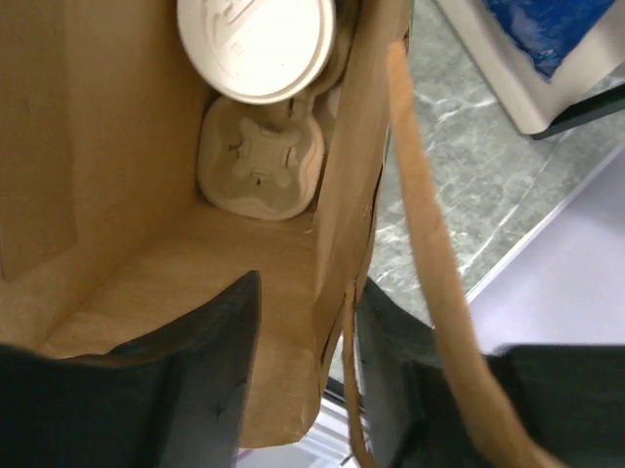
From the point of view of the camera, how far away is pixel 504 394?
1.21 inches

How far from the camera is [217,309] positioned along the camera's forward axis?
0.334ft

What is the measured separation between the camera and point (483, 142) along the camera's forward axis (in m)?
0.40

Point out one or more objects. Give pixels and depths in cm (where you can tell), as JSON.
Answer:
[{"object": "small cream-white lidded paper cup", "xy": [256, 44]}, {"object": "brown moulded-pulp carrier", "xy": [259, 161], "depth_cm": 30.0}]

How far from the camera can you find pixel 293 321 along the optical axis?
192mm

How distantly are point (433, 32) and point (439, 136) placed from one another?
98 mm

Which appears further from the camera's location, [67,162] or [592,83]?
[592,83]

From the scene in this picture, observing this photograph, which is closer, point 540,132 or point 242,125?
point 242,125

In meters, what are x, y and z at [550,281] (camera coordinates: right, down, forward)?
(0.272, 0.058, 0.450)

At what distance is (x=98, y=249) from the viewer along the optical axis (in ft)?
0.59

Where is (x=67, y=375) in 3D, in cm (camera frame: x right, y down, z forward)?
(-2.7, 1.5, 4.0)

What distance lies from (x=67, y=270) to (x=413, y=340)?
0.15 meters

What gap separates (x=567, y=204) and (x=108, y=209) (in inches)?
18.87

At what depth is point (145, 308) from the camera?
18.1 cm

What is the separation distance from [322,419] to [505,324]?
0.27 m

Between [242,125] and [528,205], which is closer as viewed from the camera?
[242,125]

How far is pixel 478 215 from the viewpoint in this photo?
17.14 inches

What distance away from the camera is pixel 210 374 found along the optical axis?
7.9cm
